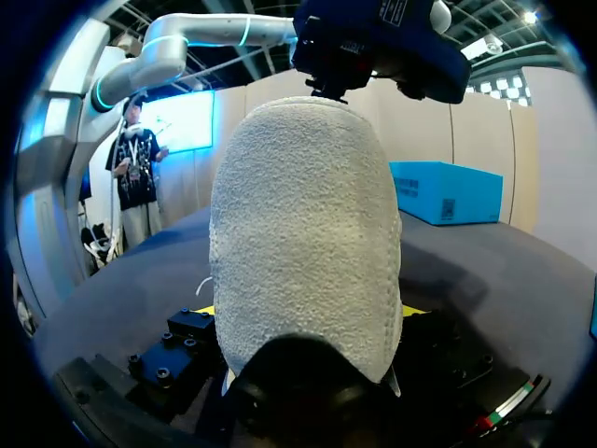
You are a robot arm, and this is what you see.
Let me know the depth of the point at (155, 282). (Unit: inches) 7.0in
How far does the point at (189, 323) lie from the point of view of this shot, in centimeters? 6.8cm
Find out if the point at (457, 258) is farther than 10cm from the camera yes
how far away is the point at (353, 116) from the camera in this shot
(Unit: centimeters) 6.8cm
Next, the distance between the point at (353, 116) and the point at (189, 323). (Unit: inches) 4.4in
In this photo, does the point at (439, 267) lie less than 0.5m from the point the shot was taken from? yes
